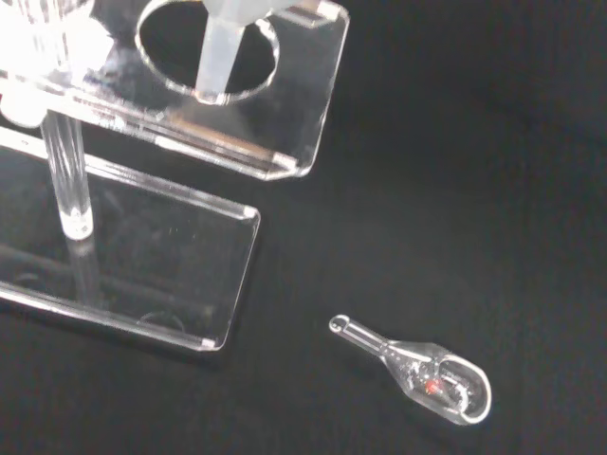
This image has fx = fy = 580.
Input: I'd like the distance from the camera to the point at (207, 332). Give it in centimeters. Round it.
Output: 34 cm
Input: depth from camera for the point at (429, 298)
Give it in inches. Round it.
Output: 15 in
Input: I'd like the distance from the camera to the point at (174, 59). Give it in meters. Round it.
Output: 0.42 m
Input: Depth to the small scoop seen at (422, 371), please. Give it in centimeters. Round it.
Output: 35 cm
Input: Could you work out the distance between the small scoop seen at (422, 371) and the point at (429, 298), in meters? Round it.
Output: 0.06 m
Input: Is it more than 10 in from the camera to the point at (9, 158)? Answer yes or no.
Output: yes
